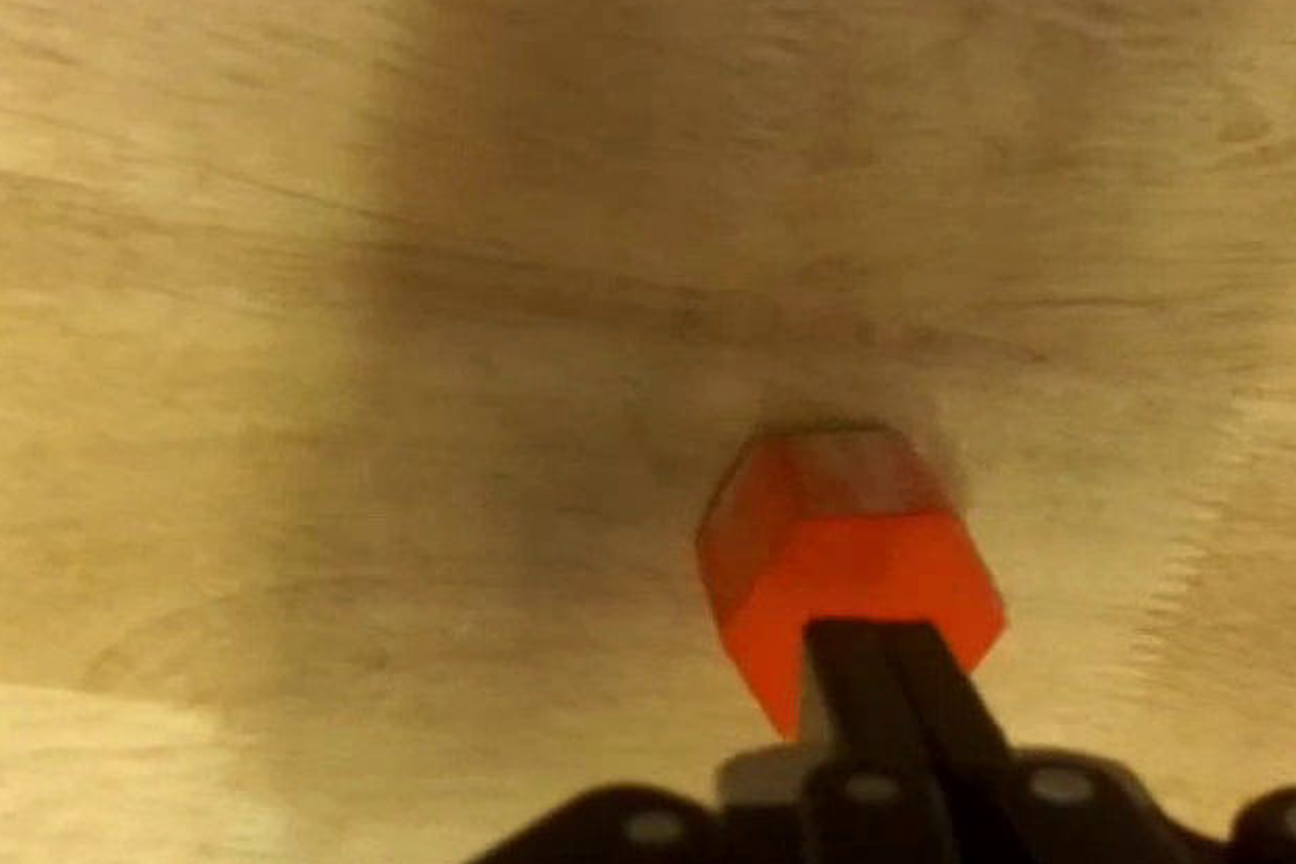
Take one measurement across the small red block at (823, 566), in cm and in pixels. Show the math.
True span ≈ 3.5 cm
Edges: (708, 606), (963, 518)
Span in the image = √((963 − 708)² + (606 − 518)²) = 270 px
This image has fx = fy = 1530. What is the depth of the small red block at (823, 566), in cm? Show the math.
Depth = focal length × true span / span in the image = 1530 × 3.5 / 270 = 19.8 cm
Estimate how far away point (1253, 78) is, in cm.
20.1
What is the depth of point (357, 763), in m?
0.241
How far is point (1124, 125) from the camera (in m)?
0.202
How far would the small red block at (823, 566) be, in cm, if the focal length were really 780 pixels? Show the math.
Depth = focal length × true span / span in the image = 780 × 3.5 / 270 = 10.1 cm
